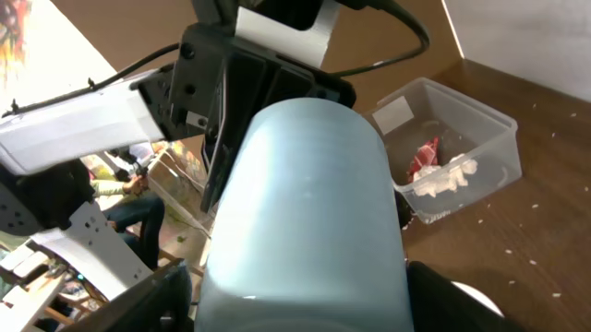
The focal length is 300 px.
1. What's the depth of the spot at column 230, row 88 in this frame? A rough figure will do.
135 mm
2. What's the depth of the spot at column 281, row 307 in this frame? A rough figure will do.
70 mm
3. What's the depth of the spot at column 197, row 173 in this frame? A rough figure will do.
2817 mm
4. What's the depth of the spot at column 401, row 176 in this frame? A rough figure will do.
605 mm
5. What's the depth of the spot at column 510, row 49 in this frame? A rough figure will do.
610 mm
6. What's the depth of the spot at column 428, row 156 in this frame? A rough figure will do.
587 mm
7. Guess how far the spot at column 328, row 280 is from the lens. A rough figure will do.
71 mm
